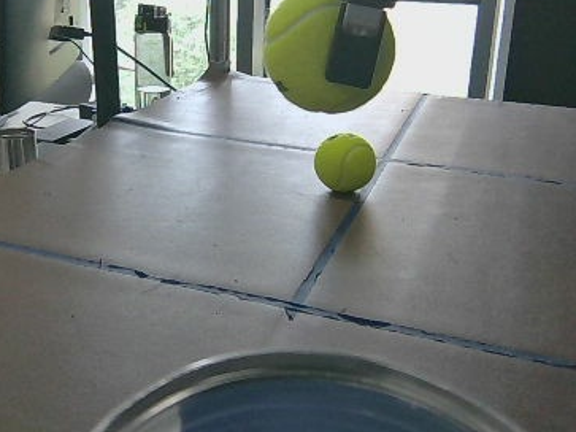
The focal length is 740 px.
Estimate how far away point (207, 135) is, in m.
1.031
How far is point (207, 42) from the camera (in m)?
1.450
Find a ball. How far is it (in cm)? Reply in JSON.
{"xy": [345, 156], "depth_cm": 79.5}
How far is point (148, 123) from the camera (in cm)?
108.9
